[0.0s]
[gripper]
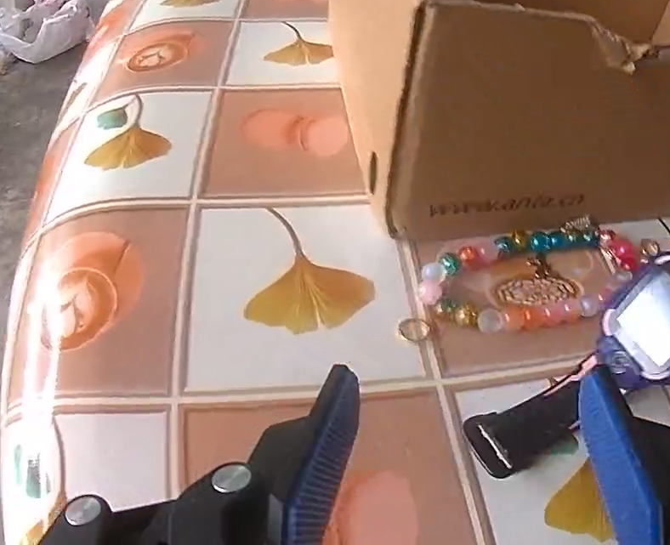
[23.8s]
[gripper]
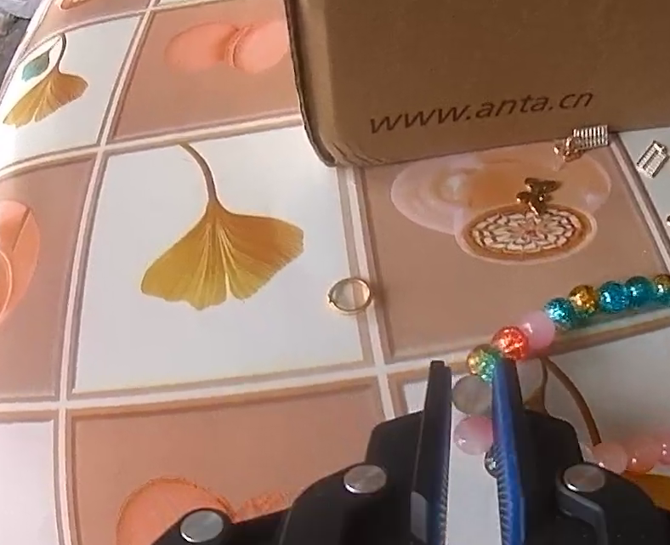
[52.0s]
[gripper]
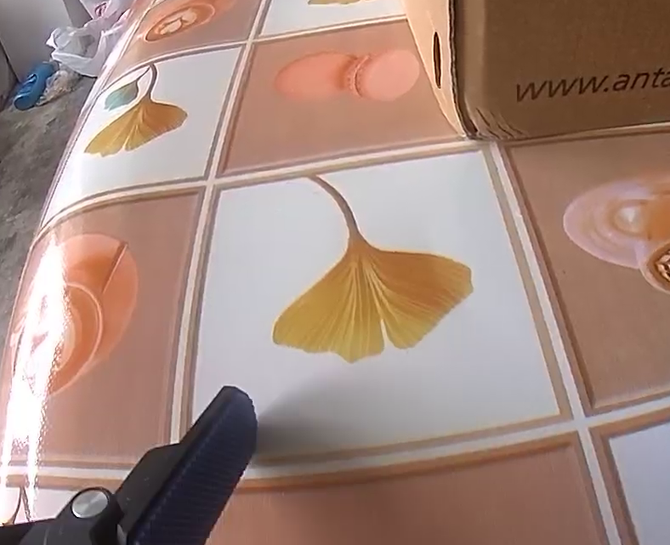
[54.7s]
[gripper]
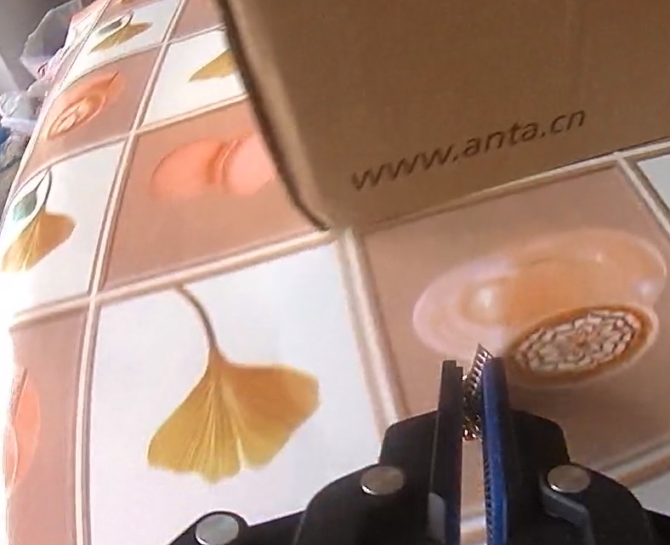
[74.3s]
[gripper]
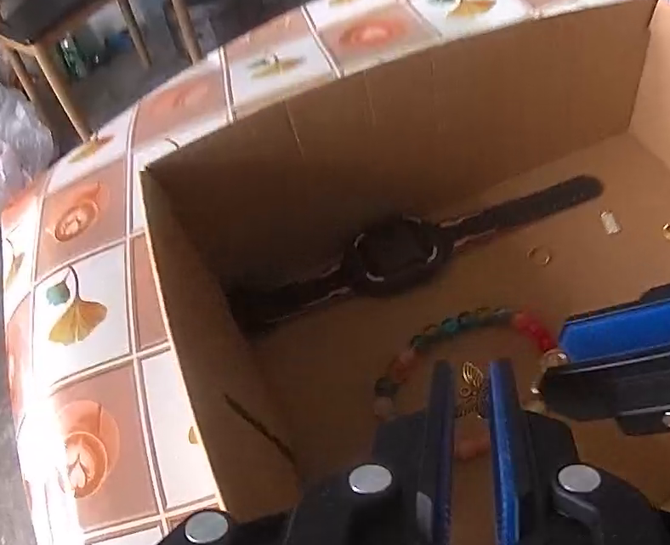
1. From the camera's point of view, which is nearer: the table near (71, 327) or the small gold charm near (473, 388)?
small gold charm
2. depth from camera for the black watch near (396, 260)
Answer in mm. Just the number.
272
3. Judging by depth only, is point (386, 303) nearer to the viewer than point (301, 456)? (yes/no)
no
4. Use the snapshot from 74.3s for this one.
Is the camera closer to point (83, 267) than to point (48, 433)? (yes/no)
no
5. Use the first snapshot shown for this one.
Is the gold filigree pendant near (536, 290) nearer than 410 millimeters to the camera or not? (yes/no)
yes
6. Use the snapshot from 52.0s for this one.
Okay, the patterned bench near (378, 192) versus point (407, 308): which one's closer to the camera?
point (407, 308)
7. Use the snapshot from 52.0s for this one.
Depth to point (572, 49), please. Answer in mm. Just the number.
125
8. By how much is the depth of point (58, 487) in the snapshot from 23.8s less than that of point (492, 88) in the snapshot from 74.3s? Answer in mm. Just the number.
119
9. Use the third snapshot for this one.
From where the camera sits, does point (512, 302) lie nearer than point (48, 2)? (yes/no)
yes
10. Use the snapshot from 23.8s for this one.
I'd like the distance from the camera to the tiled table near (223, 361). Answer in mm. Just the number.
142
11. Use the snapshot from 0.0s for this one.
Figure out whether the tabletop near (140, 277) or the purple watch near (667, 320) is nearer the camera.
purple watch
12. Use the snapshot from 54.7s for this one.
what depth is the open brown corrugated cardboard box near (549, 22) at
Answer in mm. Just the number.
109
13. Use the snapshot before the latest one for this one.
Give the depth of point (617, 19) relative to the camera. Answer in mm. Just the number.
109
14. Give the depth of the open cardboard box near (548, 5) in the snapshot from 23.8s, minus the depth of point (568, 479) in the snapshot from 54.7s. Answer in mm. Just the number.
43
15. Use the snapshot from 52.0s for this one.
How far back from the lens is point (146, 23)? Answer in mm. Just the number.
279
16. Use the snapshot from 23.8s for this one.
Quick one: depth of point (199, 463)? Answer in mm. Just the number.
128
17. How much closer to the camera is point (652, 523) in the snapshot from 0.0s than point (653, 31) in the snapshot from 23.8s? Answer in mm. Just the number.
63
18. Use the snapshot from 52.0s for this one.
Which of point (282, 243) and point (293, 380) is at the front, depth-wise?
point (293, 380)
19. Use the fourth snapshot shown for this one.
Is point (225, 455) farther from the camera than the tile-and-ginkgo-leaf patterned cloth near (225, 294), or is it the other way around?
tile-and-ginkgo-leaf patterned cloth near (225, 294)
